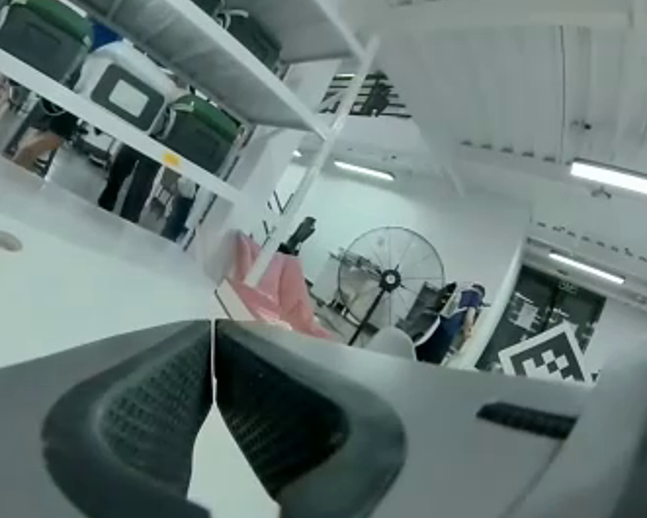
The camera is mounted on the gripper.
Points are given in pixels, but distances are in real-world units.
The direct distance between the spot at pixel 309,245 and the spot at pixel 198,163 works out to 16.4 feet.
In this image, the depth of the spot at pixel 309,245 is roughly 19.7 feet.
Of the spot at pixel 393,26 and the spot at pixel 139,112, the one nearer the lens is the spot at pixel 139,112.
